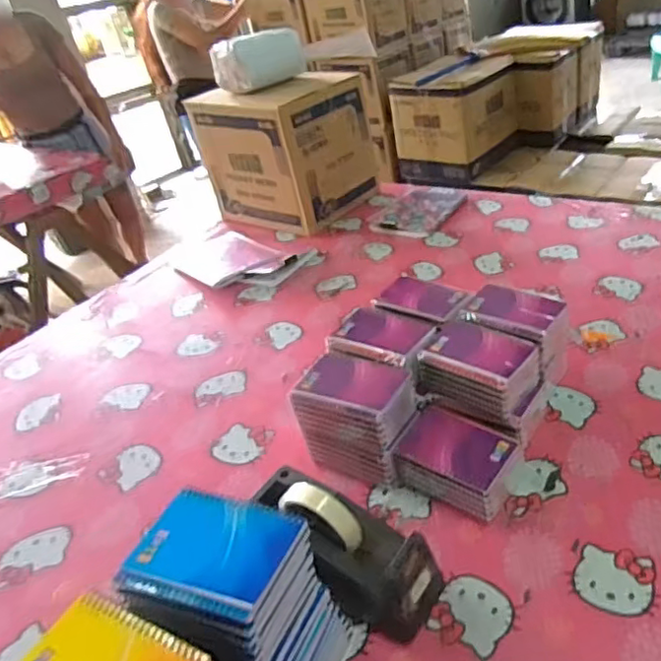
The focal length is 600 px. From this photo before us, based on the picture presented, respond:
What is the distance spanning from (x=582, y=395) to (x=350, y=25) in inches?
79.78

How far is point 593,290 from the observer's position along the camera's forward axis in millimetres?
996

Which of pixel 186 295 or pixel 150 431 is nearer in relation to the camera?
pixel 150 431

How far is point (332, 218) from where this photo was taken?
4.862 ft

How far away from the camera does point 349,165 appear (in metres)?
1.420

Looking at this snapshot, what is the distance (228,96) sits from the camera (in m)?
1.367

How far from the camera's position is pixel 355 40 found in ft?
7.700

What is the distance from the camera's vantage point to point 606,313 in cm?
93.8

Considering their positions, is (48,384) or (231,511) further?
(48,384)

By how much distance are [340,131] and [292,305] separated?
474 mm

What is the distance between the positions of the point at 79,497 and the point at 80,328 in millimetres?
462

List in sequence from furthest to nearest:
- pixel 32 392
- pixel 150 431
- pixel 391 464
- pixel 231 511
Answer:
pixel 32 392
pixel 150 431
pixel 391 464
pixel 231 511

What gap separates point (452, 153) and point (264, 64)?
1100 millimetres

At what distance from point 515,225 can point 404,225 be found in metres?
0.250

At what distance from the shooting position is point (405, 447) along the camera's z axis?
73.5 cm

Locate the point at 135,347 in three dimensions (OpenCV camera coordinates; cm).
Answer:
(-33.7, 2.6, 115.7)

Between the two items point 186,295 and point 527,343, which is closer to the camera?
point 527,343

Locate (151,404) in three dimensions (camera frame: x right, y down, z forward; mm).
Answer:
(-270, 112, 1009)

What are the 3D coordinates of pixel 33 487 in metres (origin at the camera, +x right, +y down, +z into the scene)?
(-0.393, 0.210, 0.912)

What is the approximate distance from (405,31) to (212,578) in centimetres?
250.4

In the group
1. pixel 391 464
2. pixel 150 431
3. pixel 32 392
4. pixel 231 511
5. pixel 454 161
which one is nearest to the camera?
pixel 231 511

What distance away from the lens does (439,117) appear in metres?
2.207

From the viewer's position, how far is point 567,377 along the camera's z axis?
0.833 meters
